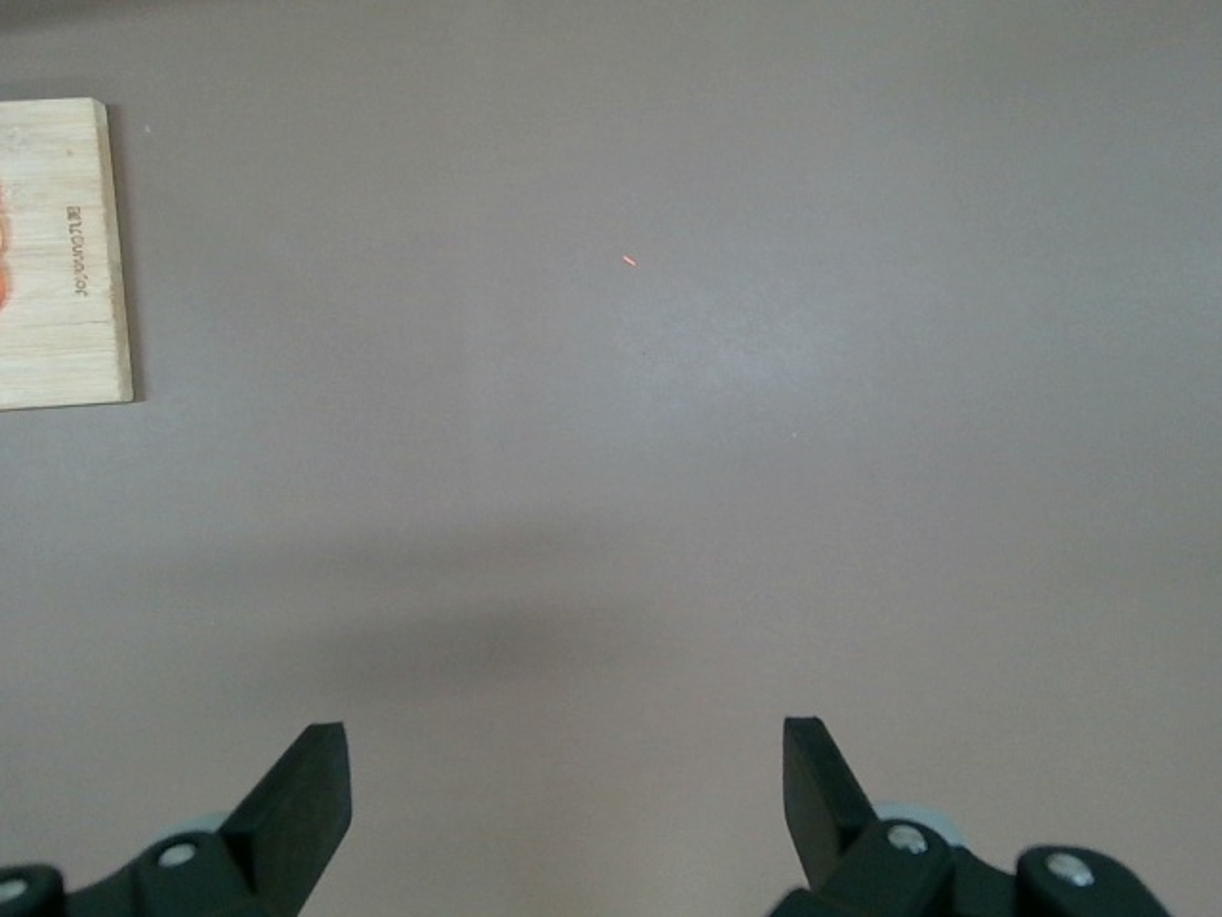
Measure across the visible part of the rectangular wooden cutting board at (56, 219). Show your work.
Real size ≈ 23.9 cm
Edge pixels: (51, 100), (66, 403)
Apparent size = √((66 − 51)² + (403 − 100)²) = 303 px
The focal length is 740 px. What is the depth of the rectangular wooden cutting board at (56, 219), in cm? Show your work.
Depth = focal length × real size / apparent size = 740 × 23.9 / 303 = 58.4 cm
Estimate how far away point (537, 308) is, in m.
0.599
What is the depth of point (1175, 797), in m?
0.622
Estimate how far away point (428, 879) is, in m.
0.626
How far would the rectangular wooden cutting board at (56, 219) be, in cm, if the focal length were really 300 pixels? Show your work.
Depth = focal length × real size / apparent size = 300 × 23.9 / 303 = 23.7 cm
